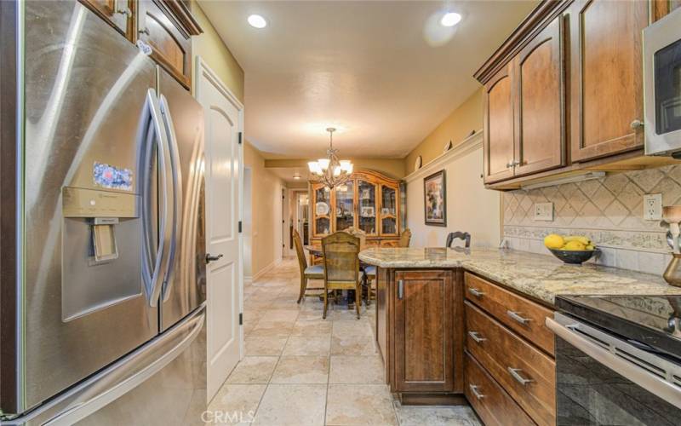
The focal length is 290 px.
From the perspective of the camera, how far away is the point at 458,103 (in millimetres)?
3340

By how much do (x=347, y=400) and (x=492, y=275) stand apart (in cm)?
124

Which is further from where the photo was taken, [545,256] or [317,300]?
[317,300]

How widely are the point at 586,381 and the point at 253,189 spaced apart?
512 centimetres

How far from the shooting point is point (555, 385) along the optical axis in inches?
40.1

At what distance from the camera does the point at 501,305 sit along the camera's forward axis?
1.35 m

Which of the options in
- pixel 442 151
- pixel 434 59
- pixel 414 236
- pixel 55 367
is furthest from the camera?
pixel 414 236

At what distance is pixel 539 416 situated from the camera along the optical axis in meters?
1.09

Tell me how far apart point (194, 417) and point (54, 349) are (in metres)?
0.83

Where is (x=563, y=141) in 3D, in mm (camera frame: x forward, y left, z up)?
(1442, -1116, 356)

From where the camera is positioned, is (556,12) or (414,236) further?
(414,236)

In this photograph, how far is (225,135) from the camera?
2189mm

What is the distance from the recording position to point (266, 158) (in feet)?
20.1

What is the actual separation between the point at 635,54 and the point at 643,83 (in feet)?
0.50

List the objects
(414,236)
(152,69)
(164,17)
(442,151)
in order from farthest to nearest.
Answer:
(414,236)
(442,151)
(164,17)
(152,69)

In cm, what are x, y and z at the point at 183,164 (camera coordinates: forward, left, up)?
(122, 66, 20)

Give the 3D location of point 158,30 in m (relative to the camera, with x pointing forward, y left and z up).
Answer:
(1.23, 0.78, 0.78)

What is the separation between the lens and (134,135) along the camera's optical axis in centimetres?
92

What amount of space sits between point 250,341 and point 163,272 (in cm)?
203

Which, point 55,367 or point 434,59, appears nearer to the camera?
point 55,367

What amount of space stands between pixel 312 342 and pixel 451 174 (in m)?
2.56

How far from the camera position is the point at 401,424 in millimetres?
1664

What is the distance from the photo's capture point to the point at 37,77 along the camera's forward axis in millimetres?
651
